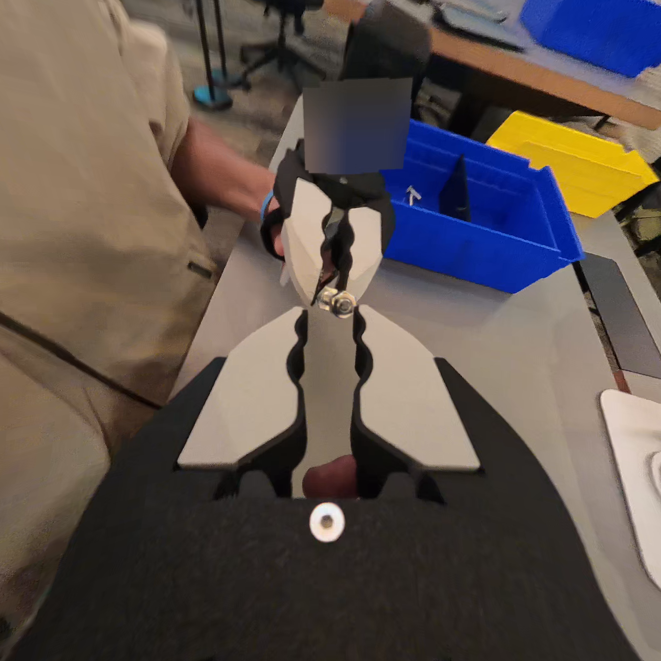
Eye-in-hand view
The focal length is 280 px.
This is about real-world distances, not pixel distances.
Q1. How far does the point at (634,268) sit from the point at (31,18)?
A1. Around 0.898 meters.

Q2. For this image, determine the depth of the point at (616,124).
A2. Close to 0.675 meters.

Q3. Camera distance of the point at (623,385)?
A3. It's 0.413 meters away.

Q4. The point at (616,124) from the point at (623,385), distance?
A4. It comes to 0.690 meters.

